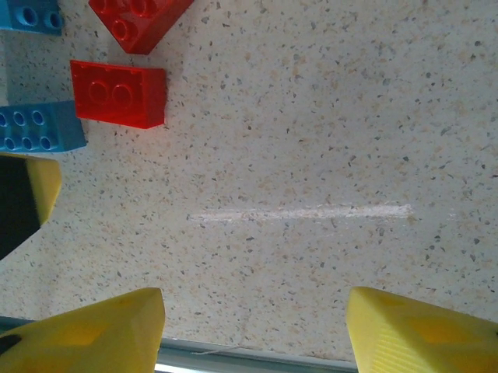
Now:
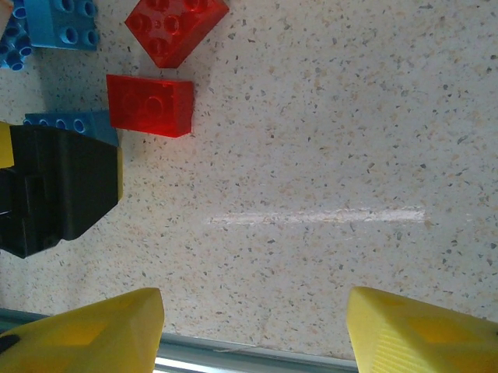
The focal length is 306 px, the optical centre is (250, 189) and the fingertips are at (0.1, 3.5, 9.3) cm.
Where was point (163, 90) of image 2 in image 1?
[132, 77]
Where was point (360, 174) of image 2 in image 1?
[341, 167]
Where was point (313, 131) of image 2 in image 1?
[292, 122]
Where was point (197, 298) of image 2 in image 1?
[174, 298]
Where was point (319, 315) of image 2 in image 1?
[300, 314]
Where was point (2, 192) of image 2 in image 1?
out of view
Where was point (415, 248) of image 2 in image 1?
[397, 244]
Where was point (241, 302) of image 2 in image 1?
[220, 302]
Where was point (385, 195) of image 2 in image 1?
[367, 189]
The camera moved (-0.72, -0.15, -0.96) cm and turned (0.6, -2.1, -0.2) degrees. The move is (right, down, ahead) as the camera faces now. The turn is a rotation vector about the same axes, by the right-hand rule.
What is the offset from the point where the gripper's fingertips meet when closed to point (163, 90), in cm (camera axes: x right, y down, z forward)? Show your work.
In image 1: (132, 77)
Lens distortion: small
Corrected for the turn = (132, 77) rotated by (-0.6, 2.1, 0.2) degrees = (145, 82)
Shift in x = 145 − 163 = -18 px
Pixels from centre = 145 − 250 = -105 px
Depth = (focal length × move right − pixels from centre × move ahead) / shift = (306 × (-0.72) − (-105) × (-0.96)) / (-18) = (-220.32 − 100.8) / (-18) = -321.12 / (-18) = 17.8 cm
Right of the camera = (x − centre x) × depth / focal length = (163 − 250) × 17.8 / 306 = -5.1 cm
Down from the camera = (y − centre y) × depth / focal length = (90 − 189) × 17.8 / 306 = -5.8 cm
Offset = (right, down, depth) − fingertips = (-5.1, -5.8, 17.8) − (0.1, 3.5, 9.3) = (-5.2, -9.3, 8.5) cm
Between the fingers? no
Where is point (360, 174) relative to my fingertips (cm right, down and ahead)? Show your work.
In image 1: (341, 167)
Lens distortion: small
Corrected for the turn = (341, 167) rotated by (-0.6, 2.1, 0.2) degrees = (353, 170)
Shift in x = 353 − 360 = -7 px, too small to triangulate
Depth ≈ 17.4 cm
Right of the camera = (x − centre x) × depth / focal length = (360 − 250) × 17.4 / 306 = 6.3 cm
Down from the camera = (y − centre y) × depth / focal length = (174 − 189) × 17.4 / 306 = -0.9 cm
Offset = (right, down, depth) − fingertips = (6.3, -0.9, 17.4) − (0.1, 3.5, 9.3) = (6.2, -4.4, 8.1) cm
Between the fingers? no
